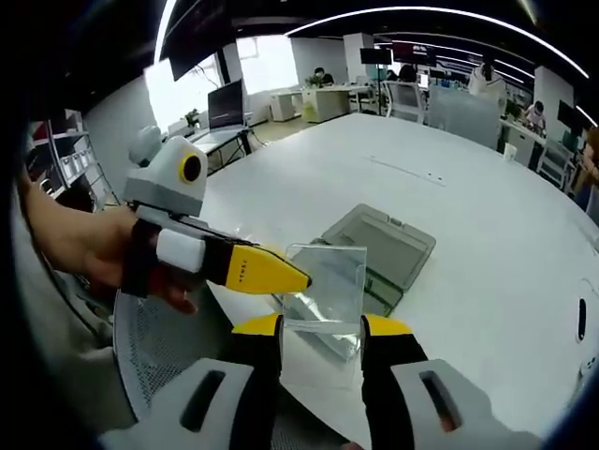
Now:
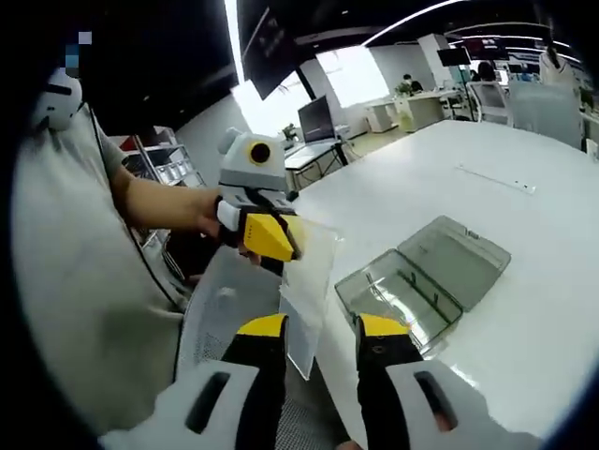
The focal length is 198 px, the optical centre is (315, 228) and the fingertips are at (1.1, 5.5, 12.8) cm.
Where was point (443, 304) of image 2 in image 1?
[379, 288]
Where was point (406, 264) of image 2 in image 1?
[333, 252]
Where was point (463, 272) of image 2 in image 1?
[391, 256]
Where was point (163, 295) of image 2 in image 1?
[87, 330]
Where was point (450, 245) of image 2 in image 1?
[372, 231]
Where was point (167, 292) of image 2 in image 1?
[88, 323]
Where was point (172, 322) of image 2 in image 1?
[103, 365]
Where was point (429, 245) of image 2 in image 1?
[351, 232]
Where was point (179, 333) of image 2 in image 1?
[117, 368]
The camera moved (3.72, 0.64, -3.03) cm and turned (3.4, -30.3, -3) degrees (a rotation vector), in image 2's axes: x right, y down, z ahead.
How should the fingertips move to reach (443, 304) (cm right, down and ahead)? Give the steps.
Same point in image 1: (379, 288)
Lens distortion: too large to triangulate
Depth ≈ 21.0 cm
Right of the camera ≈ 17.0 cm
Down from the camera ≈ 10.1 cm
From the fingertips = (right, down, depth) - fingertips = (17.0, 10.1, 21.0) - (1.1, 5.5, 12.8) = (15.9, 4.6, 8.2) cm
Between the fingers? no
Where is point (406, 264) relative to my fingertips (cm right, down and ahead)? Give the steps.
Same point in image 1: (333, 252)
Lens distortion: too large to triangulate
Depth ≈ 28.2 cm
Right of the camera ≈ 14.2 cm
Down from the camera ≈ 5.7 cm
From the fingertips = (right, down, depth) - fingertips = (14.2, 5.7, 28.2) - (1.1, 5.5, 12.8) = (13.1, 0.2, 15.4) cm
Between the fingers? no
